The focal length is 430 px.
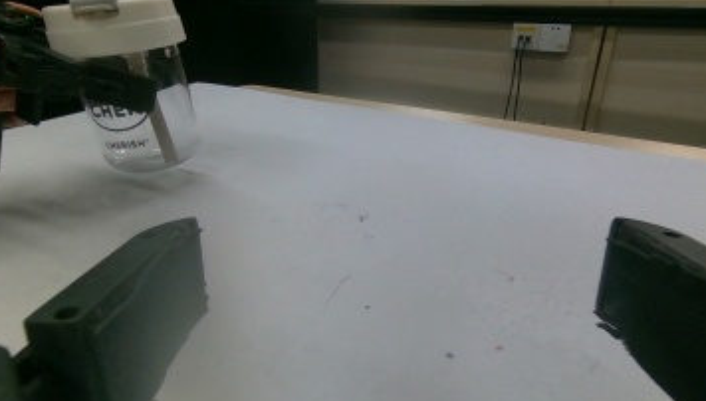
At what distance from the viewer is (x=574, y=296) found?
0.674 ft

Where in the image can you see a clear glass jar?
(137, 118)

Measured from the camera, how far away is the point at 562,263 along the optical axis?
0.23m

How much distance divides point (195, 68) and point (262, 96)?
69.5 cm

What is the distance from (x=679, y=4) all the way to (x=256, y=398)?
1480 millimetres

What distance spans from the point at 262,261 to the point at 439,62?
1463 millimetres

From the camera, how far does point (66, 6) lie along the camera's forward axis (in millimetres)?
270

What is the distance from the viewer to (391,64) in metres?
1.65

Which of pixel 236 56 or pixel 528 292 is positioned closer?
pixel 528 292

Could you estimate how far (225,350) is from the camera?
188 mm

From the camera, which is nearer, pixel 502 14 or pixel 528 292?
pixel 528 292

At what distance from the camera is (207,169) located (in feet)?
1.22

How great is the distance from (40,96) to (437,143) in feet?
1.00

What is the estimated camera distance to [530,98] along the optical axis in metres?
1.47

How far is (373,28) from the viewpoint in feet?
5.33

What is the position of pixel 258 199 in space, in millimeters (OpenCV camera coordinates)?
(-68, -1, 315)

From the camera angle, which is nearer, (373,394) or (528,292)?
(373,394)

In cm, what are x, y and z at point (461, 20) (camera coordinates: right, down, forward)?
(37.1, -61.4, 147.1)
